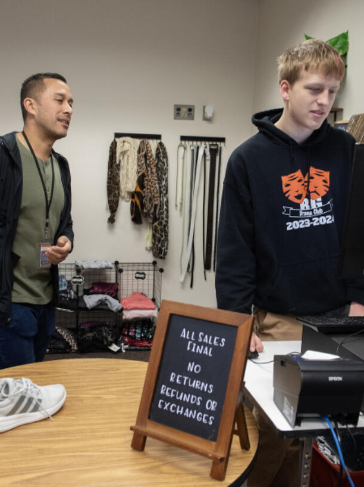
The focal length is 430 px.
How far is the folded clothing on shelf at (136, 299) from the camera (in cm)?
393.8
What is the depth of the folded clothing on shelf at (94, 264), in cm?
394.9
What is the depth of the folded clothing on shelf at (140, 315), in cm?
378.5
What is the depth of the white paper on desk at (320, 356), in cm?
96.7
